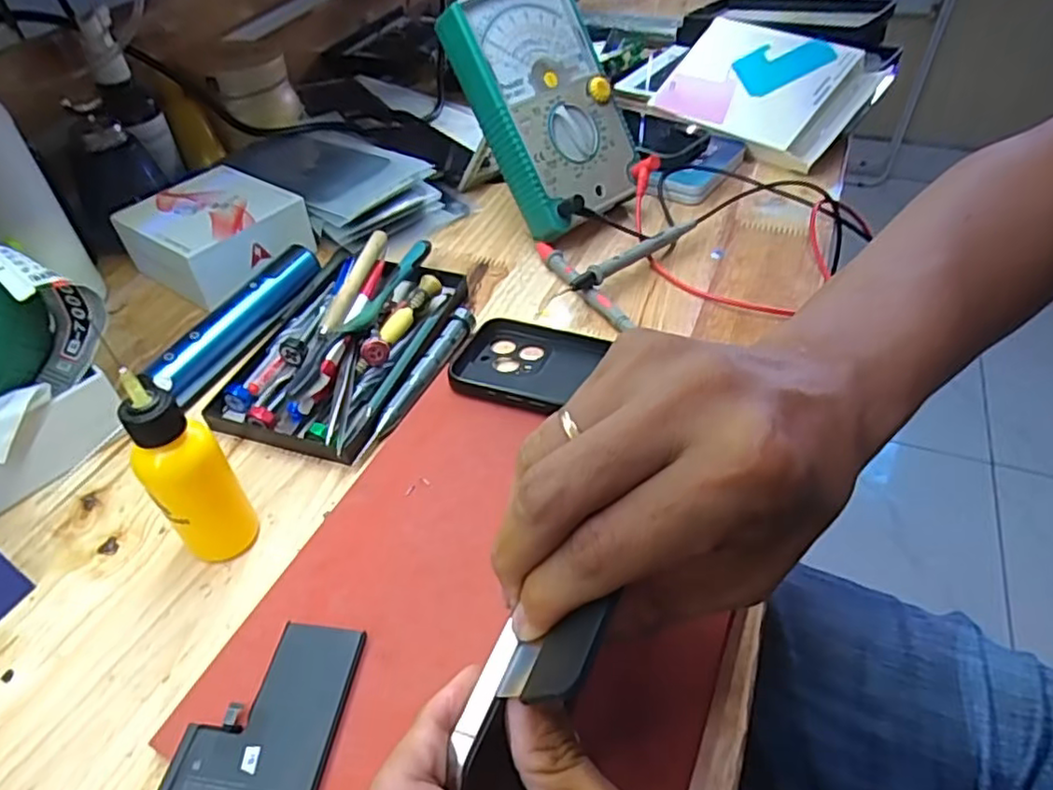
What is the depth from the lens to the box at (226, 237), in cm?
48.8
